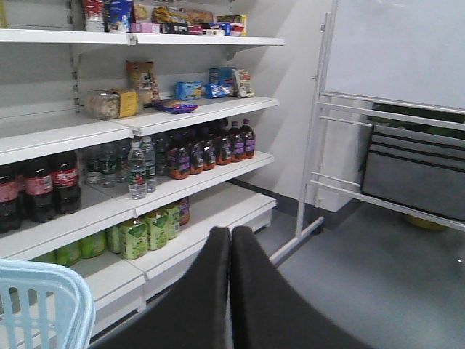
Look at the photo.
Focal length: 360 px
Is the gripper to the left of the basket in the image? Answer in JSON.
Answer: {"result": false}
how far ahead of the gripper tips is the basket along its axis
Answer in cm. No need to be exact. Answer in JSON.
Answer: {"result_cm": 17}
